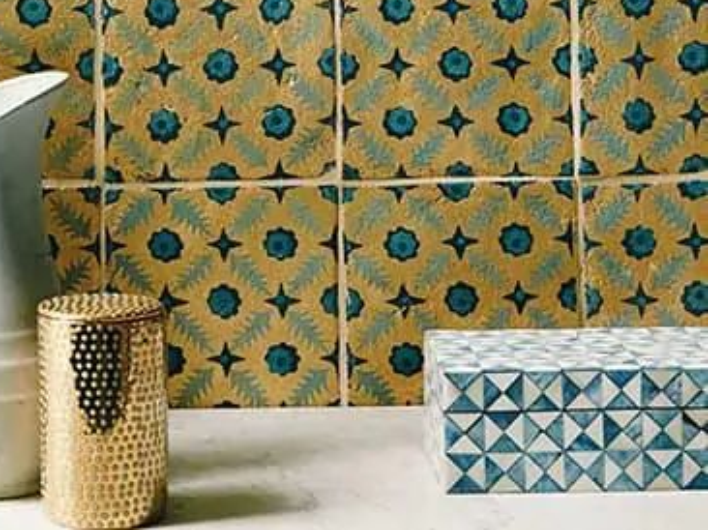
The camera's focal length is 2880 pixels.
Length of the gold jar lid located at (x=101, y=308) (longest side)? 0.07 m.
